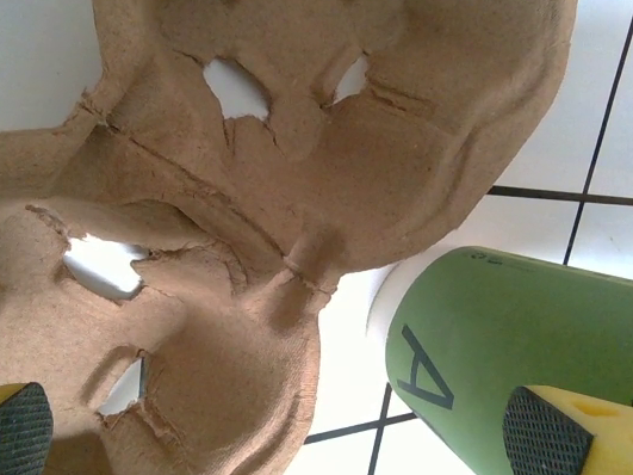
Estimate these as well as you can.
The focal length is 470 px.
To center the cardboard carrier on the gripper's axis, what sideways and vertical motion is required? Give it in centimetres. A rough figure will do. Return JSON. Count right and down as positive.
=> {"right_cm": -1, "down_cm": -4}
